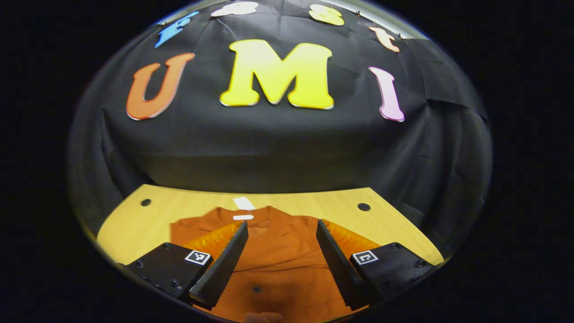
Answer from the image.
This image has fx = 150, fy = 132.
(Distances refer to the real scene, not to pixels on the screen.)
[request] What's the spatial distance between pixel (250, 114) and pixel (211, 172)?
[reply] ~26.3cm
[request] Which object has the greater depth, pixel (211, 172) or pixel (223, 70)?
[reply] pixel (211, 172)
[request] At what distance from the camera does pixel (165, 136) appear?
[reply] ~35.8cm
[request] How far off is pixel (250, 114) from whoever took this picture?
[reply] ~38.8cm
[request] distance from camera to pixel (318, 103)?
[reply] ~39.8cm
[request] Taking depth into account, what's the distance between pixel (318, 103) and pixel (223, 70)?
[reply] ~32.1cm
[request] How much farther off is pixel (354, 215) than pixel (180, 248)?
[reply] ~37.3cm
